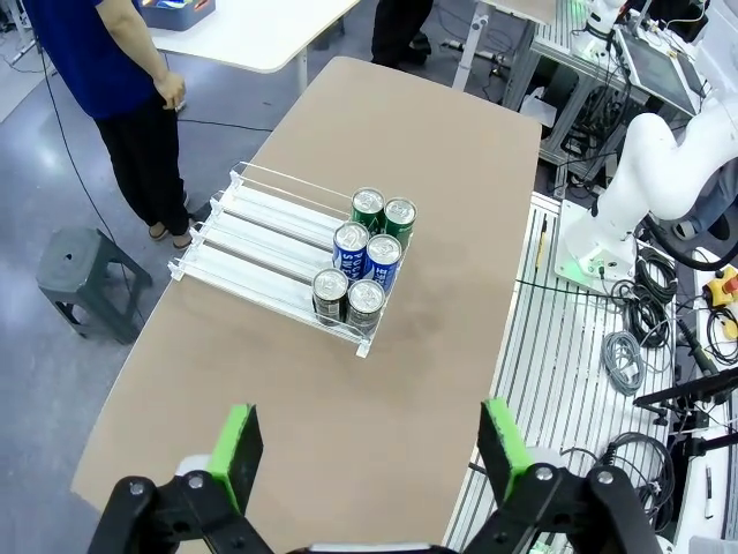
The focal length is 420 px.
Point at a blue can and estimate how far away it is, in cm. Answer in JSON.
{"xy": [352, 236], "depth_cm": 61.1}
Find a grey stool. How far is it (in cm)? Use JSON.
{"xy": [77, 256], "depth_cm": 119.2}
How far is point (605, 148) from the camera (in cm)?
181.4
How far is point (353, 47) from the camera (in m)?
2.41
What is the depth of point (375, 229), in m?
0.67
